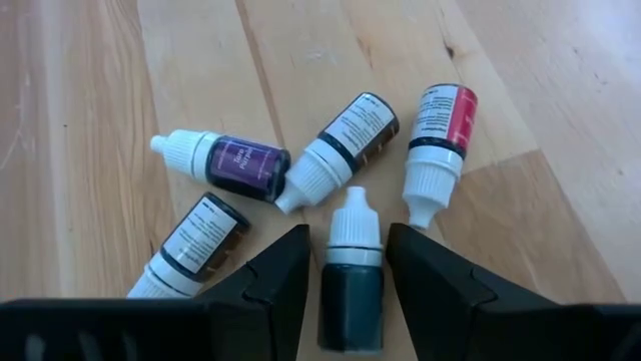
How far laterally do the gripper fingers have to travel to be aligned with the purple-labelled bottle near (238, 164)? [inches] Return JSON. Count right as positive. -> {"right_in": -1.4}
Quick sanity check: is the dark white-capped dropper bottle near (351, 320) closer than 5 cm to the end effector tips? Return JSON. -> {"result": true}
